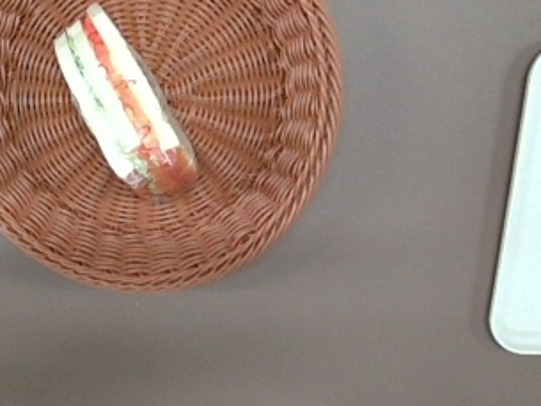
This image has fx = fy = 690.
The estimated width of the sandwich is 5.3 centimetres.
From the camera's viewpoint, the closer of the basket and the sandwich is the sandwich.
